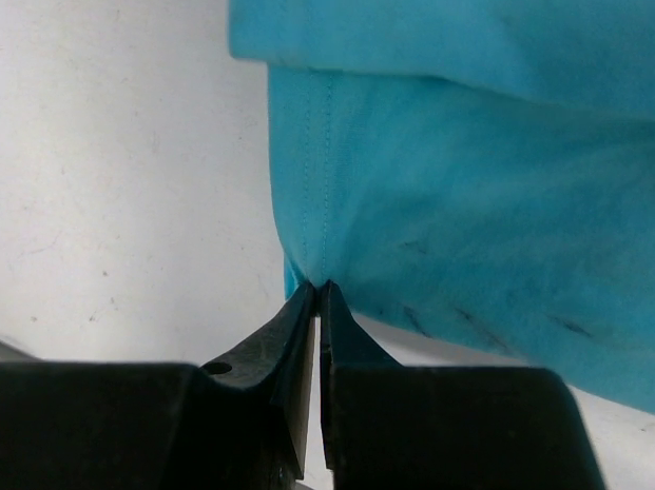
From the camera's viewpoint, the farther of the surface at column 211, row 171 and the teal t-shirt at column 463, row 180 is the surface at column 211, row 171.
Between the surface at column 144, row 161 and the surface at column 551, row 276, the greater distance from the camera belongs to the surface at column 144, row 161.
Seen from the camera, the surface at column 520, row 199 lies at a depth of eleven centimetres.
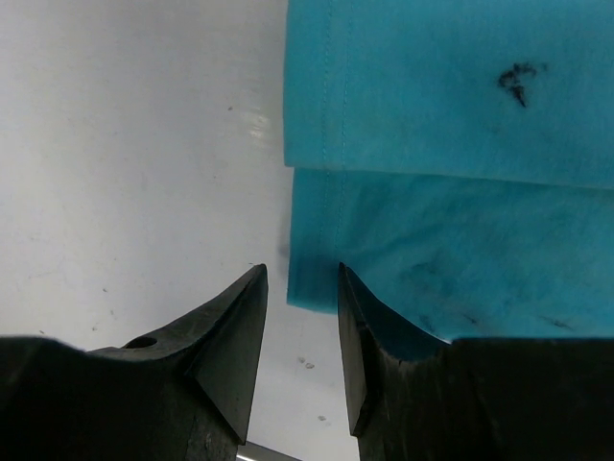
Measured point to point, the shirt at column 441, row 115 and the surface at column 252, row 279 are eight centimetres apart.
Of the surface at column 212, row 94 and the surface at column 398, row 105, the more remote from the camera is the surface at column 212, row 94.
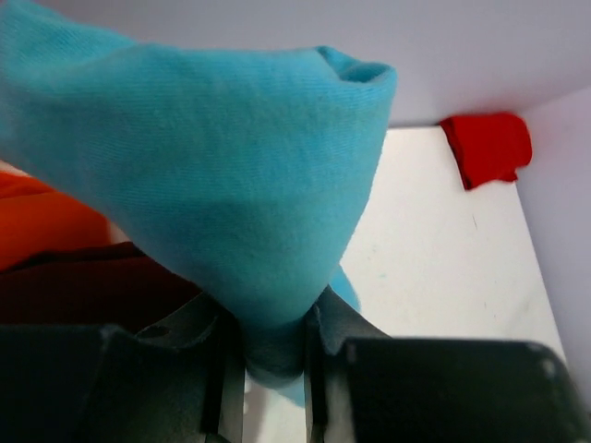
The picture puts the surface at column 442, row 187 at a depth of fifty-five centimetres.
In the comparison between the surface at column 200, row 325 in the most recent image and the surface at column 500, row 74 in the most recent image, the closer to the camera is the surface at column 200, row 325 in the most recent image.
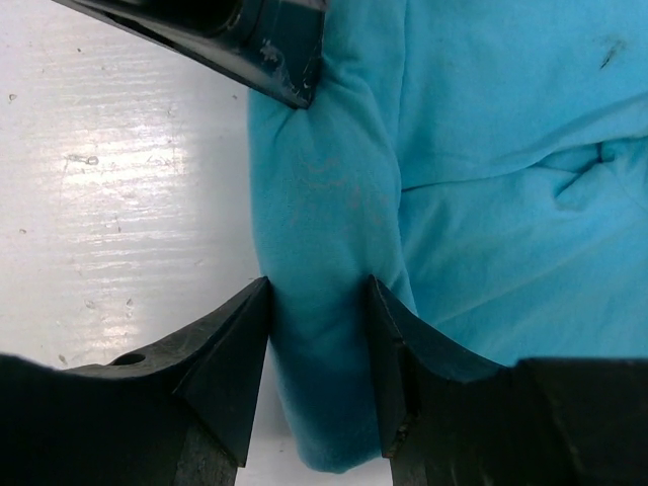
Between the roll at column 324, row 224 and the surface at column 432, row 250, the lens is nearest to the roll at column 324, row 224.
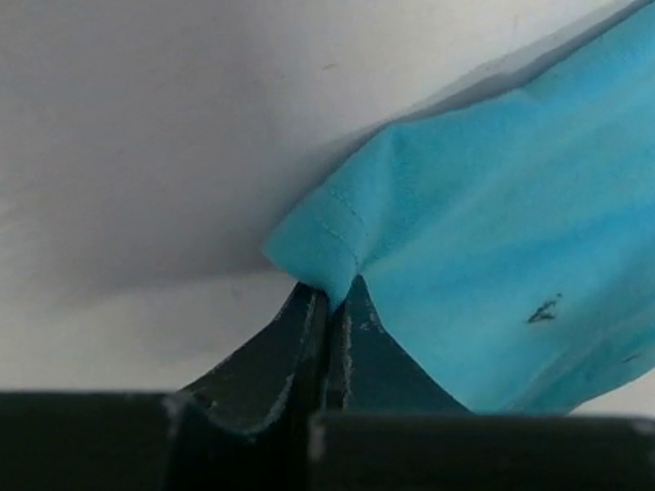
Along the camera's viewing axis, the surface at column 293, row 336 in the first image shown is ten centimetres out.
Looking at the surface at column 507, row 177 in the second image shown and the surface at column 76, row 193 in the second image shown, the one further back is the surface at column 76, row 193 in the second image shown.
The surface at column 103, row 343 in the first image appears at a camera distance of twenty-two centimetres.
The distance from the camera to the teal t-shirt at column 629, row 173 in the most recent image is eighteen centimetres.
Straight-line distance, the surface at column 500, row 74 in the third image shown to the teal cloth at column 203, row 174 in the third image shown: forty-seven centimetres.
